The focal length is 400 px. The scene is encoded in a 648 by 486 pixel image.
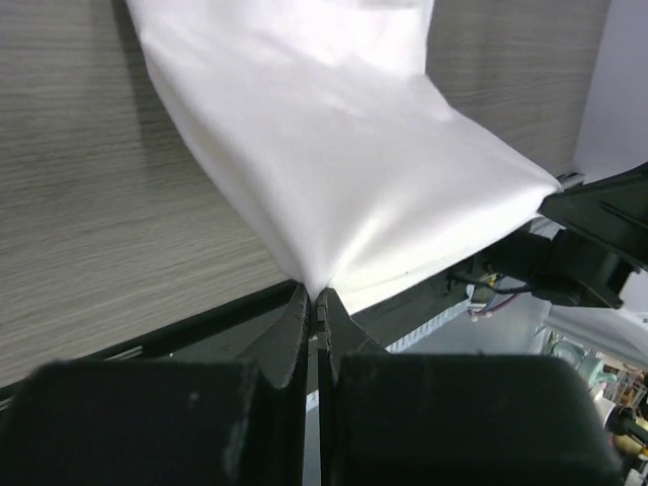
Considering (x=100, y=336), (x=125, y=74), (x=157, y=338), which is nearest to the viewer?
(x=125, y=74)

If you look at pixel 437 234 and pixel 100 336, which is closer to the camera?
pixel 437 234

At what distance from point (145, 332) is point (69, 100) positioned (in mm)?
138

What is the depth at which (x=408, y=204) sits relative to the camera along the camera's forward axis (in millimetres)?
202

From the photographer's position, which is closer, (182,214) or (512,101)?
(182,214)

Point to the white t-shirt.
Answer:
(334, 152)

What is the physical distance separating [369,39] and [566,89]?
1.341 ft

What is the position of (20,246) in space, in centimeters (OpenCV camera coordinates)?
(-14.9, 0.1, 19.2)

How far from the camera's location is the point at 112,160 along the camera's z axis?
207mm

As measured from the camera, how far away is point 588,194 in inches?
10.66

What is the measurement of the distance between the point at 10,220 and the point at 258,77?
0.14 meters

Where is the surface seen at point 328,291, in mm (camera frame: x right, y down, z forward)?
(1, 16, 142)

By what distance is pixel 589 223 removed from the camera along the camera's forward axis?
27.5cm

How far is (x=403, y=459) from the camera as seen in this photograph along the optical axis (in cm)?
2.9

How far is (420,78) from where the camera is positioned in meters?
0.32

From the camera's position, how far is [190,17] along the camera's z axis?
0.20 metres

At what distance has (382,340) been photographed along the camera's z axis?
42.5cm

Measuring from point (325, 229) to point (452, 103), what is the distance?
0.924 ft
